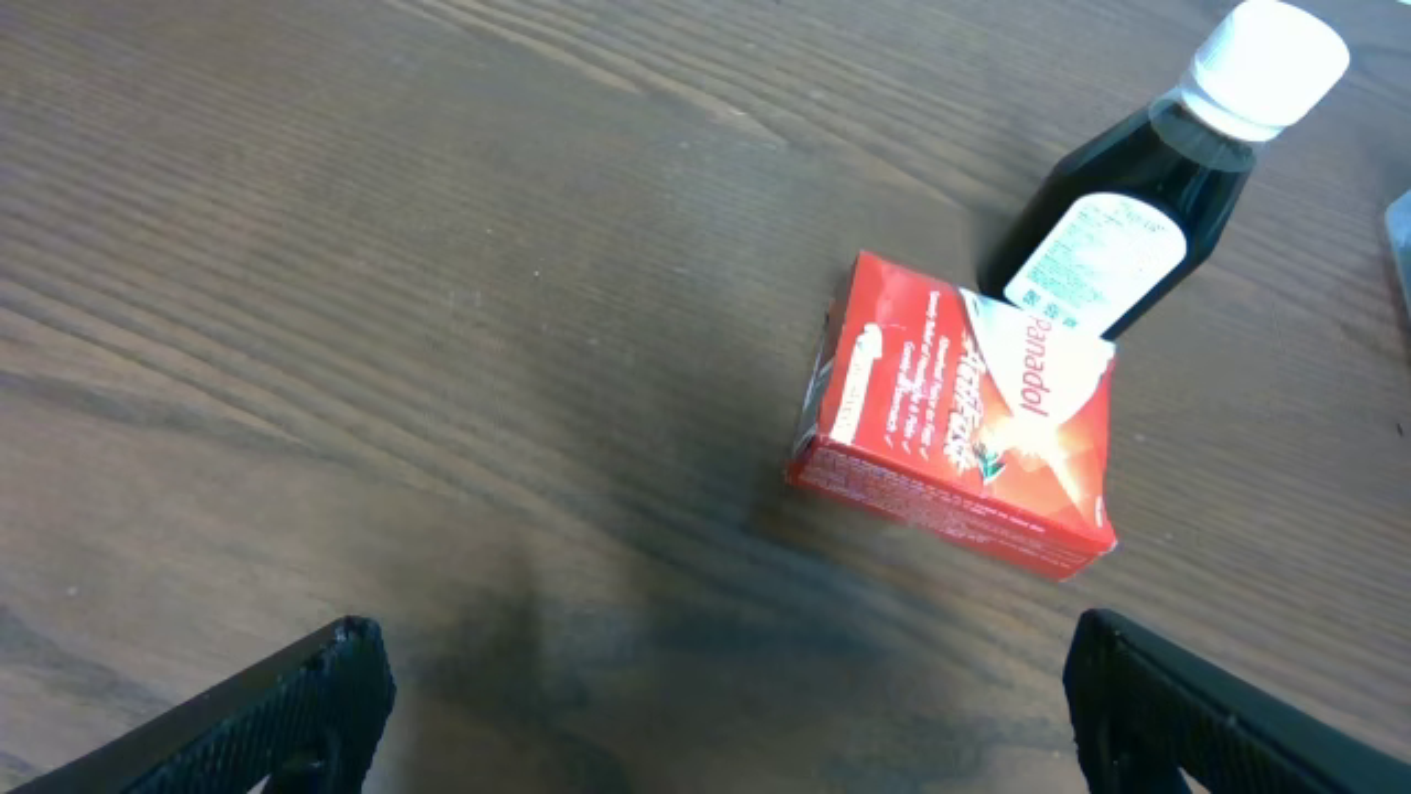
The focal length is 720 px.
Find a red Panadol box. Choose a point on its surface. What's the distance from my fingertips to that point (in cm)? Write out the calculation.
Where the fingertips would meet: pixel (703, 652), depth ≈ 9.5 cm
Red Panadol box: pixel (953, 428), depth ≈ 19.5 cm
Ahead = object depth - fingertip depth = 19.5 - 9.5 = 10.0 cm
Right of the fingertips ≈ 6.7 cm
Down from the fingertips ≈ -2.5 cm
Straight-line distance = √(ahead² + right² + down²) = √(10.0² + 6.7² + (-2.5)²) = 12.3 cm
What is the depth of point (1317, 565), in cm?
23.2
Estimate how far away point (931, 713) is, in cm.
18.8
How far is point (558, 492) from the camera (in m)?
0.20
